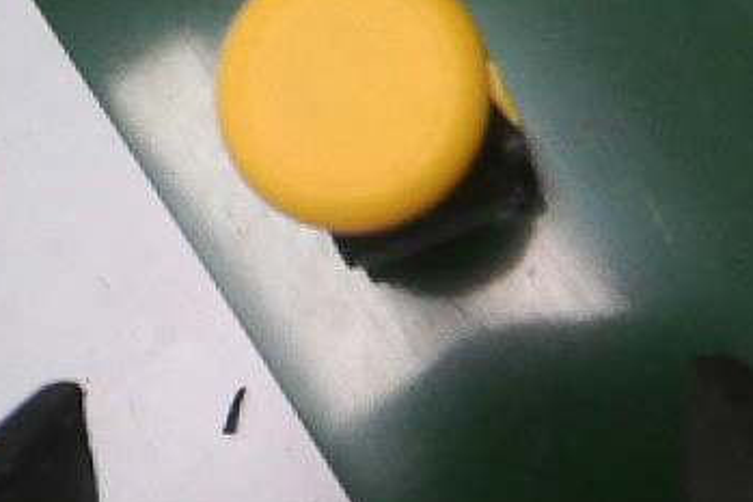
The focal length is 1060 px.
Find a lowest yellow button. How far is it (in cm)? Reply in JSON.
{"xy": [354, 106], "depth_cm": 11.4}
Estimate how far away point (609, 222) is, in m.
0.205
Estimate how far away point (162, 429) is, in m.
0.285
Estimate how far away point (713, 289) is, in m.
0.199
